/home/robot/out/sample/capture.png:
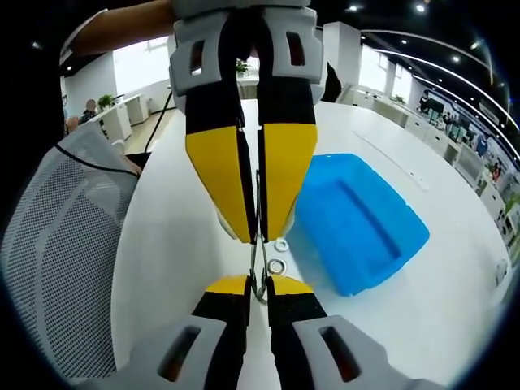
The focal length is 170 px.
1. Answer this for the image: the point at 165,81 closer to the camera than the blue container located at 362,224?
no
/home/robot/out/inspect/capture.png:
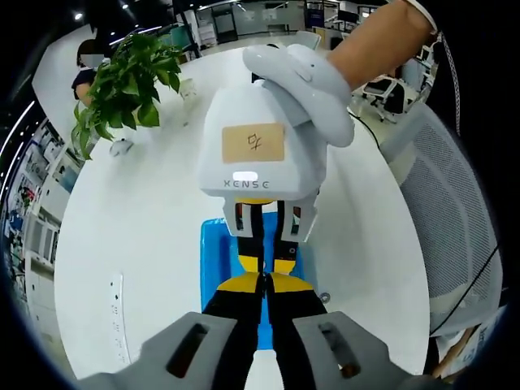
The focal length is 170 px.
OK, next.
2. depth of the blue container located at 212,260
21.3 cm
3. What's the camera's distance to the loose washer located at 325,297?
19.5 cm
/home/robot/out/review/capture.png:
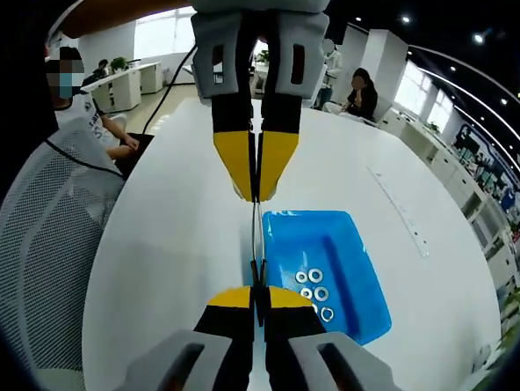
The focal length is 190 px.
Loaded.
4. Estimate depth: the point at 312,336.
5.3 cm
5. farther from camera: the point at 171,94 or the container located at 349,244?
the point at 171,94
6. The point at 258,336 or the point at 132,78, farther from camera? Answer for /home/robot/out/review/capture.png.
the point at 132,78
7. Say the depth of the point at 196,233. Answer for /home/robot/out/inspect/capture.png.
26.6 cm
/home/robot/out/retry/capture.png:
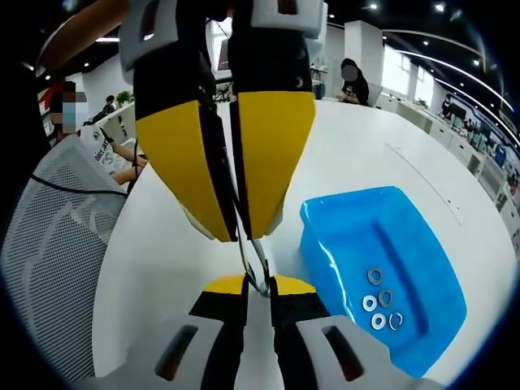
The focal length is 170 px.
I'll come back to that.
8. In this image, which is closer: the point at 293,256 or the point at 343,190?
the point at 293,256
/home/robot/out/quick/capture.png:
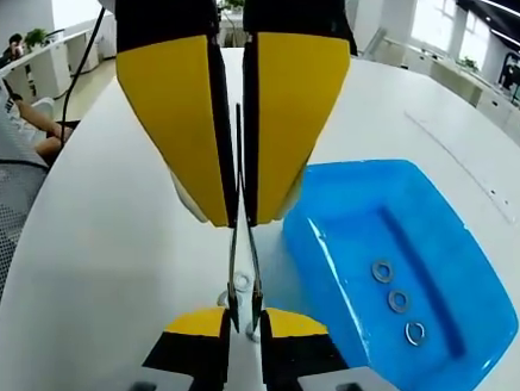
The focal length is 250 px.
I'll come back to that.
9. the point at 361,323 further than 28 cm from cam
no
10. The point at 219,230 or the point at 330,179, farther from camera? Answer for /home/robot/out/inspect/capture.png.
the point at 330,179
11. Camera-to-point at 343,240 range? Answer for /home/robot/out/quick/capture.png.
18.5 cm
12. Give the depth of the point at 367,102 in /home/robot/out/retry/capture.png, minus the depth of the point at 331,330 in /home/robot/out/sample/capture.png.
156.0 cm
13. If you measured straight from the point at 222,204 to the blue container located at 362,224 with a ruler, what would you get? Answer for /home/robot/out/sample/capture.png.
19.8 cm
